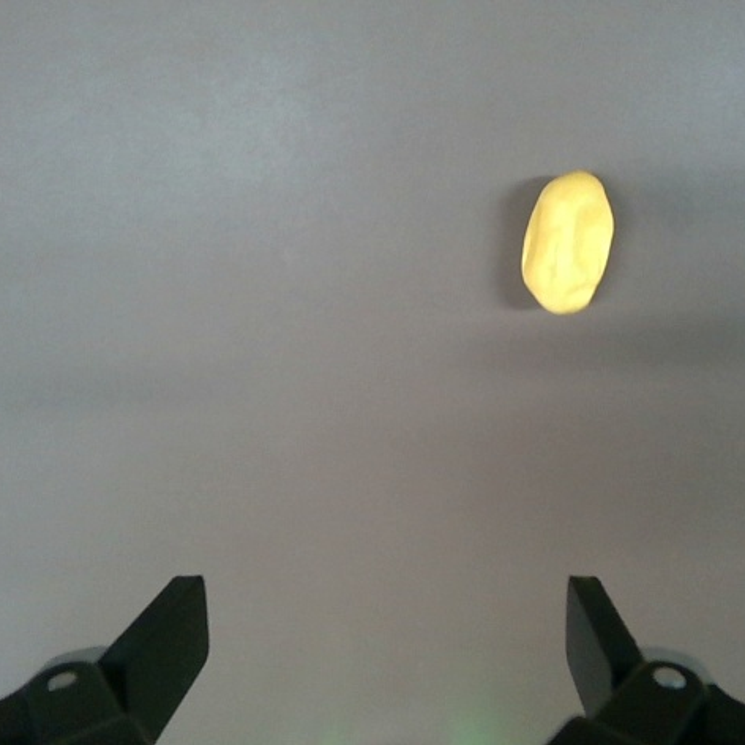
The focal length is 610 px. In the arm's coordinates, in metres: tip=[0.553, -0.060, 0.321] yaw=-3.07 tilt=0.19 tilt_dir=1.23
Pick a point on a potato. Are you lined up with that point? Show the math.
Potato: pixel (565, 243)
Going straight down, the gripper lands at: (443, 363)
Gap right in the image ≈ 0.080 m
Gap up in the image ≈ 0.089 m
Image right, in the arm's axes = (cos(yaw), sin(yaw)) = (cos(-3.07), sin(-3.07)) = (-0.997, -0.072)
Image up, in the arm's axes = (-sin(yaw), cos(yaw)) = (0.072, -0.997)
Move = gap right × image right + gap up × image up = 0.080 × (-0.997, -0.072) + 0.089 × (0.072, -0.997) = (-0.073, -0.094) m
Target = tip + move = (0.553, -0.060) + (-0.073, -0.094) = (0.480, -0.154) m
Length of the move = √((-0.073)² + (-0.094)²) = 0.119 m
Lined up (within 0.02 m)? 0.119 ≥ 0.02, so no
